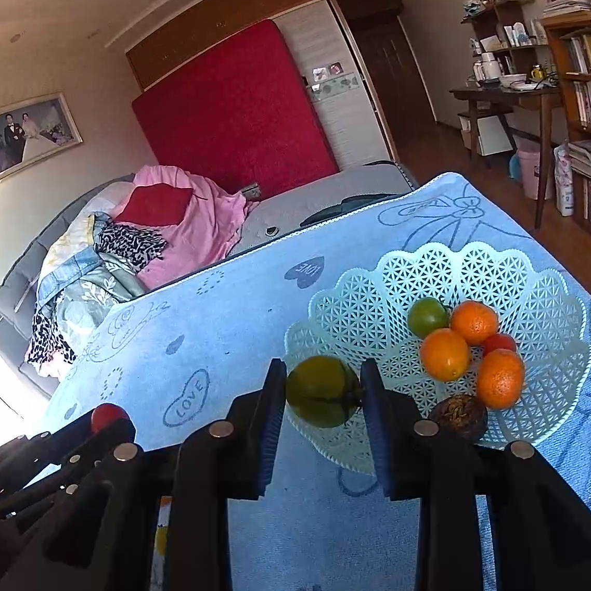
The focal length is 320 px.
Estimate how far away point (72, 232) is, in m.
1.276
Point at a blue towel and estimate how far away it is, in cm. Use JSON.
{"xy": [322, 550], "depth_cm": 15.4}
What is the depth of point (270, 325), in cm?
37.8
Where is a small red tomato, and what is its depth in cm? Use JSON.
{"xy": [499, 341], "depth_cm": 20.4}
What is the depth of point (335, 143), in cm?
307.7
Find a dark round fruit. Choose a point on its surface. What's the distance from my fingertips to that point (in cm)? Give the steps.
Where the fingertips would meet: pixel (323, 377), depth: about 12.9 cm
Dark round fruit: pixel (322, 388), depth: about 11.3 cm
Forward = object depth - fingertip depth = 11.3 - 12.9 = -1.6 cm
Right of the fingertips: about 0.0 cm
Down from the fingertips: about 0.0 cm
Straight-line distance = sqrt(forward^2 + right^2 + down^2) = sqrt((-1.6)^2 + 0.0^2 + 0.0^2) = 1.6 cm
